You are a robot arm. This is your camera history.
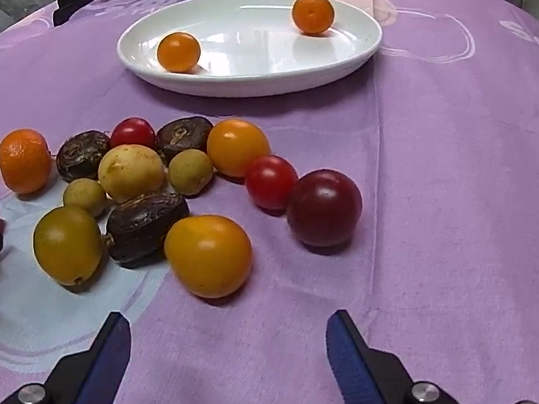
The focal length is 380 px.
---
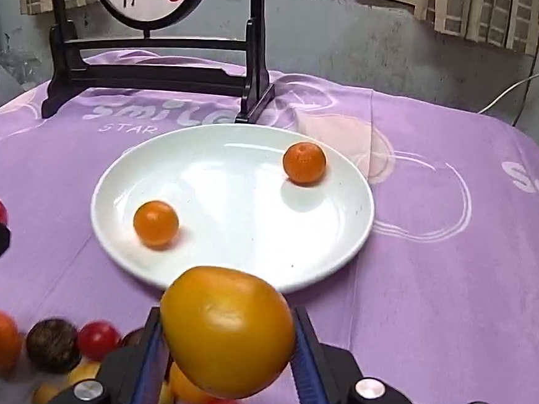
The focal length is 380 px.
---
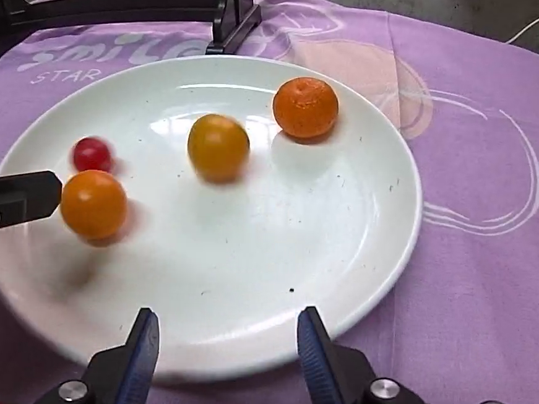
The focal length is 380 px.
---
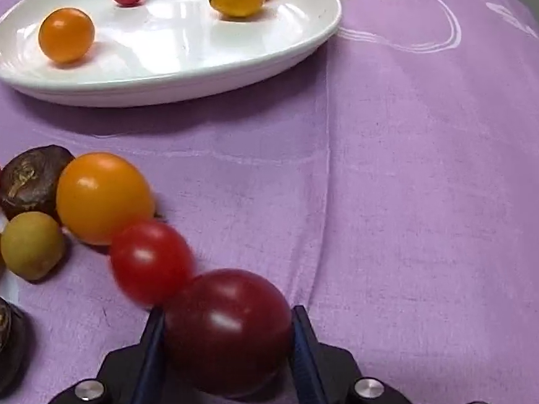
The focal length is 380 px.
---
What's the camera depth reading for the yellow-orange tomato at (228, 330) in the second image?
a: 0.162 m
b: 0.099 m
b
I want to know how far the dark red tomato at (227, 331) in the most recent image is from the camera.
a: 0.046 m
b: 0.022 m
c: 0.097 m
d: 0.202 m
c
